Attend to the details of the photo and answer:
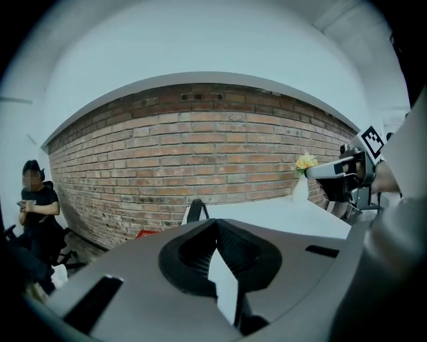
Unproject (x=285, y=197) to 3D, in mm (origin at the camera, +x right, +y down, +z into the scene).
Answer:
(512, 192, 618)

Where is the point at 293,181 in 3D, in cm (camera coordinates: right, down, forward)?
(56.7, 7.7, 61.2)

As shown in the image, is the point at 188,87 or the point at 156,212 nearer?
the point at 188,87

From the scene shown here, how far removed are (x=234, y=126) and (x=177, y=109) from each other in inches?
12.40

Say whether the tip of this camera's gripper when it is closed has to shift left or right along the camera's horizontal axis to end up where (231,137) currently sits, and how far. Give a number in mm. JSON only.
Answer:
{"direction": "right", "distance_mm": 88}

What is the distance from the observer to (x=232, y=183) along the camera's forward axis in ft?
1.892

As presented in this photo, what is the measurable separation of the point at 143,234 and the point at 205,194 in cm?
54.9

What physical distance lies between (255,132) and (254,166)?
19.4 cm

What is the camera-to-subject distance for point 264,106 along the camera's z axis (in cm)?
50.2

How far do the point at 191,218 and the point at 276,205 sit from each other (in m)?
0.502

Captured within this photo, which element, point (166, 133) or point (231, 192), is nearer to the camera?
point (166, 133)

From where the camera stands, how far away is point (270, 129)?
1.744 feet

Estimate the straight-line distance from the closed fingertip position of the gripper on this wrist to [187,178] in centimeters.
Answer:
46.6

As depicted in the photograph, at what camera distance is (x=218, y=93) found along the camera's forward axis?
0.471 metres

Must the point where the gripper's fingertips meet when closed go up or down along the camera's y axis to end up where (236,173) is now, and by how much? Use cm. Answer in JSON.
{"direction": "up", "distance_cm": 3.4}

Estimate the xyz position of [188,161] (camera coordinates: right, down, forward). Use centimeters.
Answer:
(-13.8, -5.0, 53.2)

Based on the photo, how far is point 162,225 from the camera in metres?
0.598

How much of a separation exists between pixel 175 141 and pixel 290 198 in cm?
83.2

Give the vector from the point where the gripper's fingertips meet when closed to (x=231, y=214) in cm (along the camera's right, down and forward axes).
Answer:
(8.3, 17.8, 39.6)

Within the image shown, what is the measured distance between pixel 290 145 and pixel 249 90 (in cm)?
43.5

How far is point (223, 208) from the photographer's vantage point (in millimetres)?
560

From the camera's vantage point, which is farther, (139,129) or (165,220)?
(165,220)

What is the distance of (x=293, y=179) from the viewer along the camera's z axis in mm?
611

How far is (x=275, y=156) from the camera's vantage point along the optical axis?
0.566 metres

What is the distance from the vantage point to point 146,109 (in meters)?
0.451
